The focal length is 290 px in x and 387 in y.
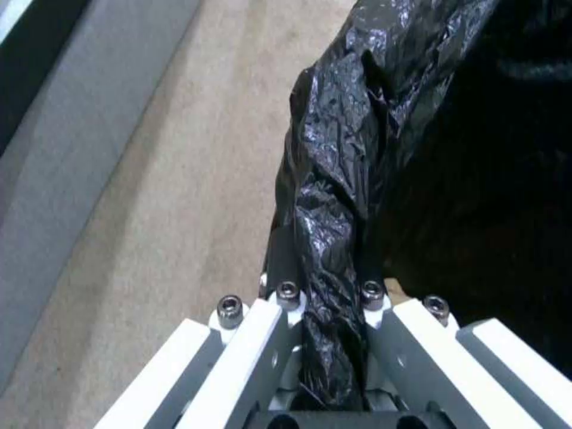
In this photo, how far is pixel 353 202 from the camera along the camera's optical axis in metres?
0.107

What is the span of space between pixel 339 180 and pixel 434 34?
0.064 meters

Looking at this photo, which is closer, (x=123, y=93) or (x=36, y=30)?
(x=36, y=30)

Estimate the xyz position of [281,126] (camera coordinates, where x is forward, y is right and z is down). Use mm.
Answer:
(566, -12, -132)

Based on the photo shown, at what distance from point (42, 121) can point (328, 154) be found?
44.5 cm

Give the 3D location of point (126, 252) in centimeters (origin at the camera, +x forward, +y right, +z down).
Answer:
(48.9, -27.1, 4.4)

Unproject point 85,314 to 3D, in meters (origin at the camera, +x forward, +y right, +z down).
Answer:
(0.454, -0.316, 0.114)

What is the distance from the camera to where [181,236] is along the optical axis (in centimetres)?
49.5

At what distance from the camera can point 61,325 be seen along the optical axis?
0.449m

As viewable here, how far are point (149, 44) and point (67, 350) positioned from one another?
42.4 cm

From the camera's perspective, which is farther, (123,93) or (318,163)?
(123,93)

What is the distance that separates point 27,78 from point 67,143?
4.76 inches

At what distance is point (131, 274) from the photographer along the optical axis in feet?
1.556

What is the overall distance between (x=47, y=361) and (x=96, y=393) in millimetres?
91

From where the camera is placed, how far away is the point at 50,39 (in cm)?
34.7

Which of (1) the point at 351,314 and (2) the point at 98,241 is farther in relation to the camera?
(2) the point at 98,241

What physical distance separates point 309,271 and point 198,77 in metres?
0.613

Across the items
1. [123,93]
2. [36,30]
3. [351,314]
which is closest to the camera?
[351,314]

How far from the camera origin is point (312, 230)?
10.3cm

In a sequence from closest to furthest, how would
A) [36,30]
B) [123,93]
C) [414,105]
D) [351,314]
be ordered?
[351,314]
[414,105]
[36,30]
[123,93]

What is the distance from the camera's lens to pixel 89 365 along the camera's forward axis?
1.398 feet

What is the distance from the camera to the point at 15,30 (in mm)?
288

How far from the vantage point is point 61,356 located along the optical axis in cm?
43.3
